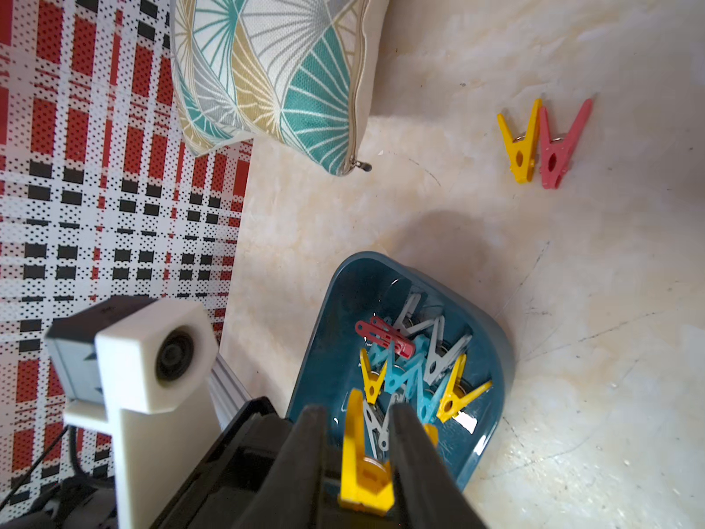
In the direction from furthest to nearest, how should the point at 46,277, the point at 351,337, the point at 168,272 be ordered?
the point at 168,272
the point at 46,277
the point at 351,337

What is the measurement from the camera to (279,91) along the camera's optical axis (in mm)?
225

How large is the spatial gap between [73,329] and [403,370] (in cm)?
22.5

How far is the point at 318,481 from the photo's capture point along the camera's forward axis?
8.0 centimetres

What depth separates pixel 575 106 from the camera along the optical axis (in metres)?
0.20

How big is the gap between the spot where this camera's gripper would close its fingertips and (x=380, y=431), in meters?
0.22

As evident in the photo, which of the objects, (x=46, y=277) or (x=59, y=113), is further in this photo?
(x=46, y=277)

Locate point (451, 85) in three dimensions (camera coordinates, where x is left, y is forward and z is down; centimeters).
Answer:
(-9.1, 26.9, -15.2)

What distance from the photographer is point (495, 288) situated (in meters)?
0.23

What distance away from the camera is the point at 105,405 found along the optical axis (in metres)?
0.11

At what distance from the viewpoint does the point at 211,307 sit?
2.064ft

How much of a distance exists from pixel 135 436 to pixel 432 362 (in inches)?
8.19

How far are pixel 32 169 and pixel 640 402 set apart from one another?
0.67m

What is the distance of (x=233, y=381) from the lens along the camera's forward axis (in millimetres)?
537

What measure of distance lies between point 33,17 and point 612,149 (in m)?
0.63

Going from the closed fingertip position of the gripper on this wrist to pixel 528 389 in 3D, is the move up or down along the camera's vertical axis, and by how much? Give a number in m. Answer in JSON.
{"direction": "down", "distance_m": 0.035}

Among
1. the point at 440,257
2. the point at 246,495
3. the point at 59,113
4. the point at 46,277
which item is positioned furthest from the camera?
the point at 46,277

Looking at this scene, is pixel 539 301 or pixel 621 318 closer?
pixel 621 318

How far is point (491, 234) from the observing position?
0.24 metres

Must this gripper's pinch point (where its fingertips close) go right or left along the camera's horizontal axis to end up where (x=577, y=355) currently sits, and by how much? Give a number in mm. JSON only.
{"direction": "right", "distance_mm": 144}

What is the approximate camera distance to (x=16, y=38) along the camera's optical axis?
1.188ft

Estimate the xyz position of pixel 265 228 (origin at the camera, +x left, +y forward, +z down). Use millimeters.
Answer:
(143, 488, -55)

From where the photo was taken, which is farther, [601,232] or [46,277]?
[46,277]

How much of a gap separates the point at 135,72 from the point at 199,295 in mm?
367

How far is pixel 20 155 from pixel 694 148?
2.207ft

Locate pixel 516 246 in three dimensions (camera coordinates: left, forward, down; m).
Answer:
(-0.125, 0.226, -0.013)

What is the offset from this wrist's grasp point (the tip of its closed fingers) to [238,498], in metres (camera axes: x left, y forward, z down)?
(0.048, 0.018, 0.033)
